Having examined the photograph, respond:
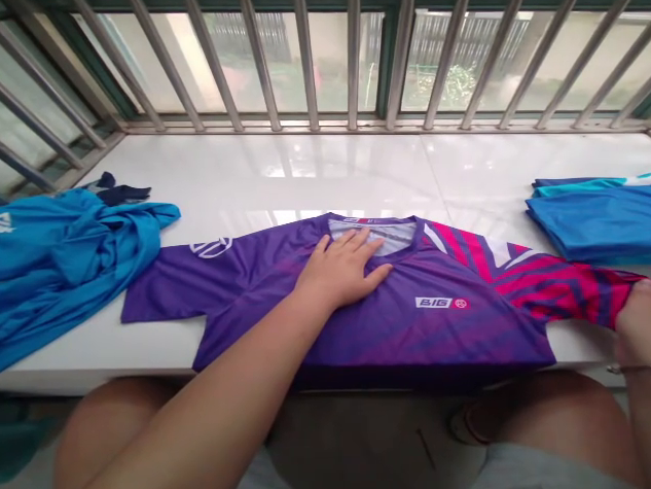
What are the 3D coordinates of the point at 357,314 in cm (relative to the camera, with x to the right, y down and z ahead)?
(5.0, 13.1, 49.8)

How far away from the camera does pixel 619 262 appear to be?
19.13 inches

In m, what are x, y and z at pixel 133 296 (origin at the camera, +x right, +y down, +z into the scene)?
(-0.288, 0.096, 0.538)

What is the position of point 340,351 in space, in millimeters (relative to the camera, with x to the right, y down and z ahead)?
(23, 182, 468)

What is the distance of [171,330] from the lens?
1.655 feet

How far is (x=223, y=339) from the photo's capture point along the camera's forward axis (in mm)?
491

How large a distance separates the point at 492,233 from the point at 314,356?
1.315 ft

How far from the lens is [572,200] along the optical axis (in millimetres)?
522

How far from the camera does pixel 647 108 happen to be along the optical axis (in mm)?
728

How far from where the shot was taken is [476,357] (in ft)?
1.471

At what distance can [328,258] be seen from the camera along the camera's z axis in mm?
510

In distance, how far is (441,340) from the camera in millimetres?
464

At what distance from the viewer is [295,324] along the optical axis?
0.392 metres
